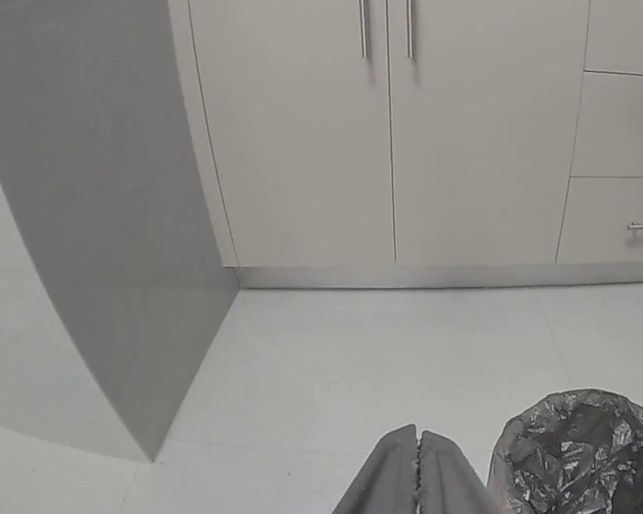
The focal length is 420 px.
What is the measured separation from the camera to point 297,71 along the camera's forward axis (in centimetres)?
75.1

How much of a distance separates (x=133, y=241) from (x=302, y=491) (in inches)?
19.12

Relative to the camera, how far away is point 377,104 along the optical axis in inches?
29.92

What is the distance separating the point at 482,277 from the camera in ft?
3.246

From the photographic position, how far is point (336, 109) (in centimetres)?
77.9

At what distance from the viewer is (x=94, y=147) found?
586mm

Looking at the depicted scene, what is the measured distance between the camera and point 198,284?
915 millimetres

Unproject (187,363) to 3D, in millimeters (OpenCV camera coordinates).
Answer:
(-276, 217, 859)

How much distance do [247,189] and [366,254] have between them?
0.976ft

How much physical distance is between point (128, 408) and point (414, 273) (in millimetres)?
679

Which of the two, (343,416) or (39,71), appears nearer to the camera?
(39,71)

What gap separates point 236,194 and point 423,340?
0.513m

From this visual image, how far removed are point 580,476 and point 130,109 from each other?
84.3cm

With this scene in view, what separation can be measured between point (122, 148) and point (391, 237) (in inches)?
21.95

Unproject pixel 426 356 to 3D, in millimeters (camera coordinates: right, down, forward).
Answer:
(213, 210, 856)

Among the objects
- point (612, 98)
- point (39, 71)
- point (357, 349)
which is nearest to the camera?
point (39, 71)

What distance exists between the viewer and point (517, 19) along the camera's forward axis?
2.038 feet

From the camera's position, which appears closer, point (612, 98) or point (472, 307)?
point (612, 98)

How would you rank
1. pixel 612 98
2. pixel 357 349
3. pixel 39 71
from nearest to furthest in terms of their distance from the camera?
pixel 39 71 → pixel 612 98 → pixel 357 349

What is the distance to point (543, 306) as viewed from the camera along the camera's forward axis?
3.019ft

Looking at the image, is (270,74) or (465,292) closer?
(270,74)

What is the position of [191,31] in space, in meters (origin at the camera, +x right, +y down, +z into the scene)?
(-0.263, -0.422, 0.742)

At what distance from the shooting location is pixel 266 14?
0.703m
